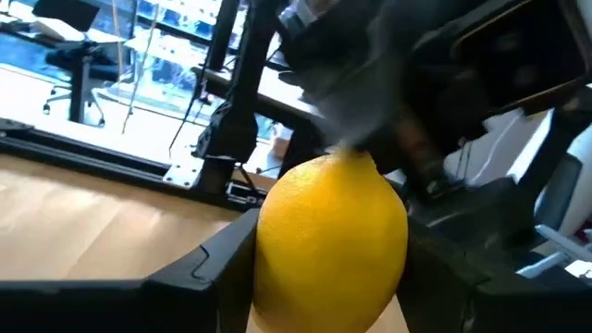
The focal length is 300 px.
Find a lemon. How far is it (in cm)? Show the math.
Location: (331, 227)
Edges: (257, 239), (406, 246)
Apparent span = sqrt((406 - 257)^2 + (246 - 239)^2) = 149 px
Physical span: about 4.1 cm
Depth = focal length * physical span / apparent span = 300 * 4.1 / 149 = 8.3 cm
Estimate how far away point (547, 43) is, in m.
0.134
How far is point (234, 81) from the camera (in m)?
0.461
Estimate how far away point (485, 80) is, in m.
0.150
